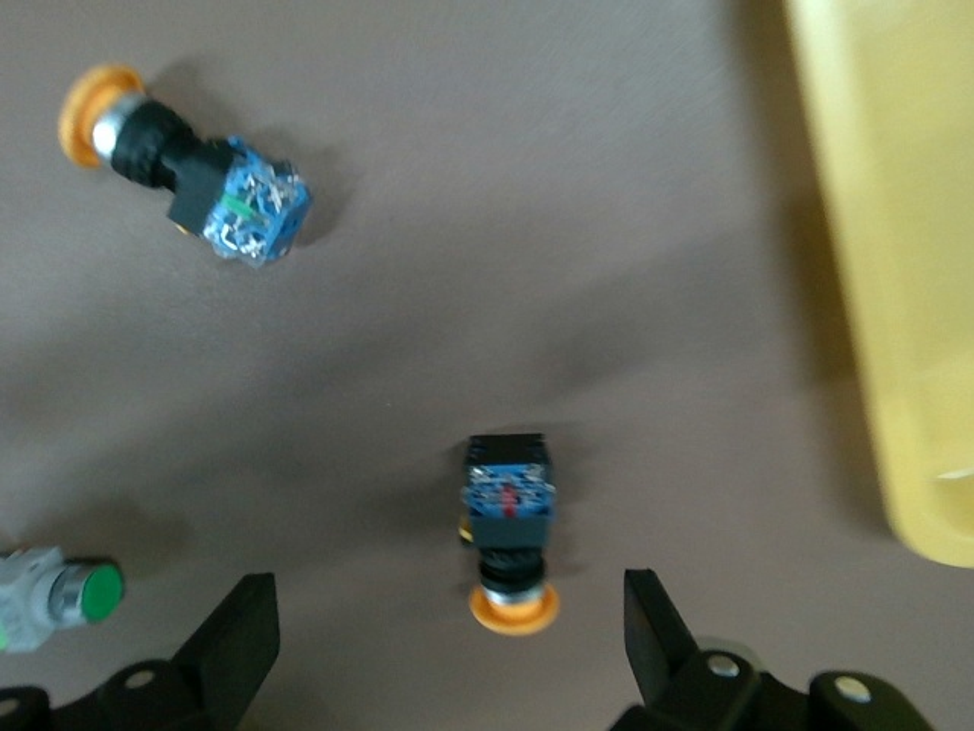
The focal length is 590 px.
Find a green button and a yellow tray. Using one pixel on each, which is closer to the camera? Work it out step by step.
Green button: at (102, 590), depth ~ 28.3 cm
Yellow tray: at (884, 64), depth ~ 20.4 cm
Depths: 20.4 < 28.3
Closer to the camera: yellow tray
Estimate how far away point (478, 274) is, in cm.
23.8
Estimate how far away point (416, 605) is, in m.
0.29
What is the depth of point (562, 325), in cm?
24.3
